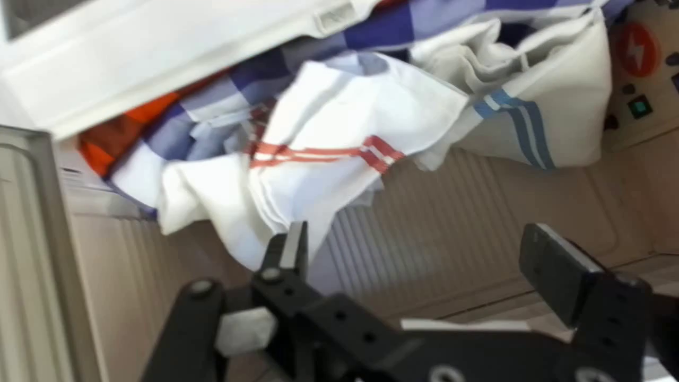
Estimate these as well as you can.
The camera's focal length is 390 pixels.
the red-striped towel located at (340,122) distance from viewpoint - 30.0 centimetres
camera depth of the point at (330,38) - 25.9 centimetres
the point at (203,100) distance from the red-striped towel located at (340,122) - 10.0 centimetres
